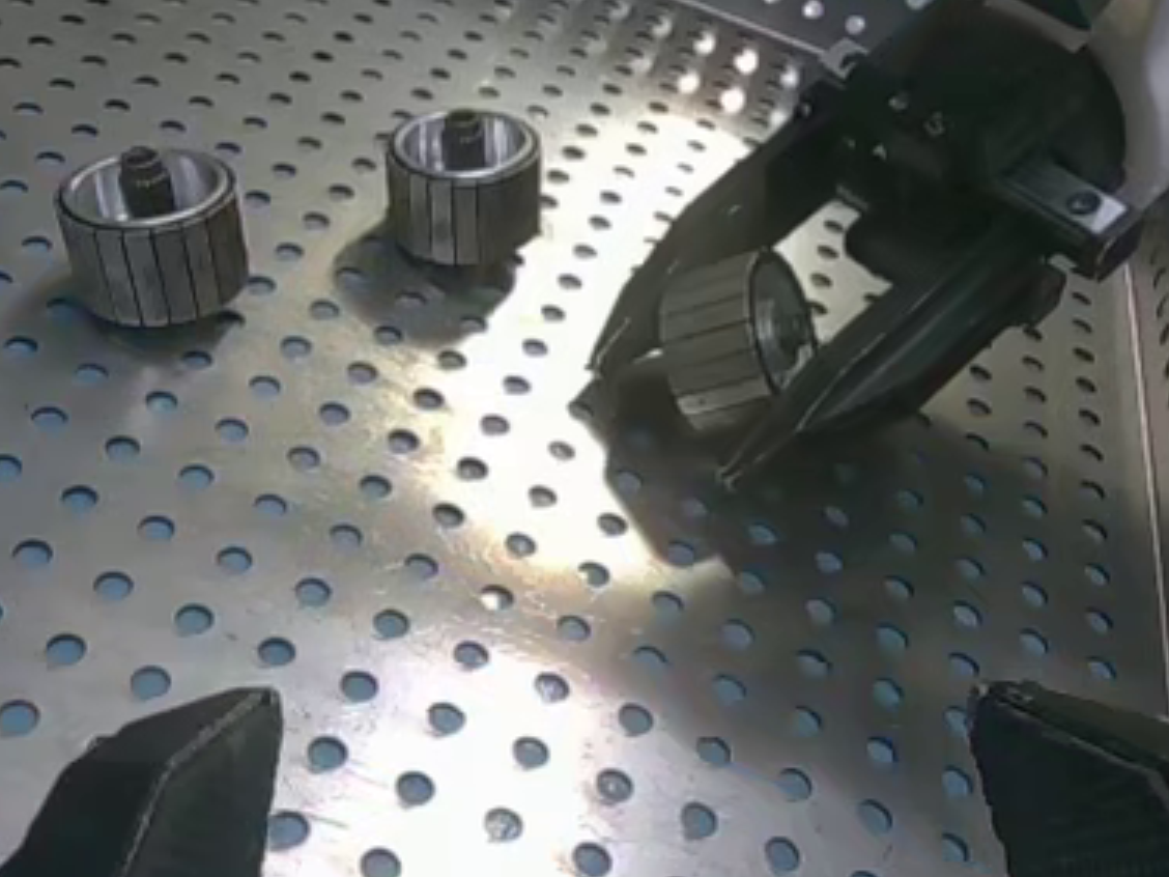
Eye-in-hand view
Exceeds 5 cm in width: the metal roller at column 153, row 225? (yes/no) -> No
Range to the metal roller at column 153, row 225 in centimeters? -> The picture puts the metal roller at column 153, row 225 at a depth of 23.5 cm.
